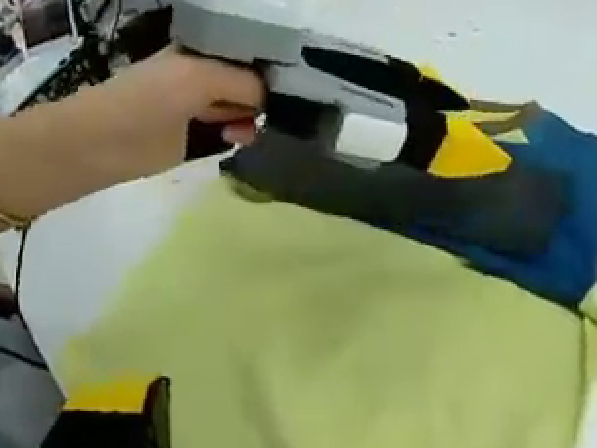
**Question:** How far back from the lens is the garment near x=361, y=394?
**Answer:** about 0.221 m

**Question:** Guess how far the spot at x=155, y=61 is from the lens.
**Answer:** about 0.175 m

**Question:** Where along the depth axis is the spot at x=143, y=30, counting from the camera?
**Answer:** about 2.347 m

